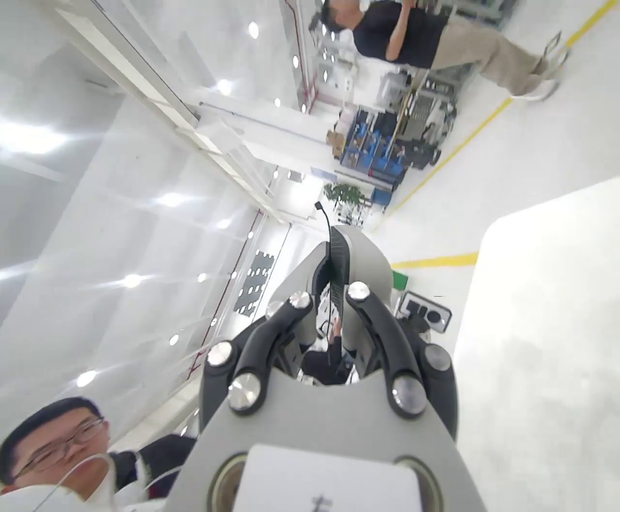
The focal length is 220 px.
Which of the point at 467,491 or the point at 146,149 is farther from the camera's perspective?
the point at 146,149

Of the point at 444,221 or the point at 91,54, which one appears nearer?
the point at 444,221

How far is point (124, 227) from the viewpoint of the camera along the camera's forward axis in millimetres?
4077

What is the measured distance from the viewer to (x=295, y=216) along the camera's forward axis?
788.4 centimetres

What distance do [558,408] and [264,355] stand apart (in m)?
0.392

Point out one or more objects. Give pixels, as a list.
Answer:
- zip tie (328, 231)

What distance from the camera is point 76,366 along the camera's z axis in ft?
12.349

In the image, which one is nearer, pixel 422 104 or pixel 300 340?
pixel 300 340

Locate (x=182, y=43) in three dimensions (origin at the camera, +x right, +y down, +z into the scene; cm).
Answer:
(-264.6, -354.5, 390.4)

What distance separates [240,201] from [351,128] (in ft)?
13.945

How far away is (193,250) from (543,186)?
6534mm

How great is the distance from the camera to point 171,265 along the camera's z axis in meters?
5.149

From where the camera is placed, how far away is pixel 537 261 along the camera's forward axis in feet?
1.187

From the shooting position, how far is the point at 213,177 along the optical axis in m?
5.812

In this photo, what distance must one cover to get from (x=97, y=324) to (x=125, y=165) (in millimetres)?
2959

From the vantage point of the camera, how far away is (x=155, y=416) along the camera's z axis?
5.198m

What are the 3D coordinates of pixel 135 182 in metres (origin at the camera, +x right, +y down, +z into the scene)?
(-3.713, -1.099, 4.158)

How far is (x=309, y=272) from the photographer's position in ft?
0.335
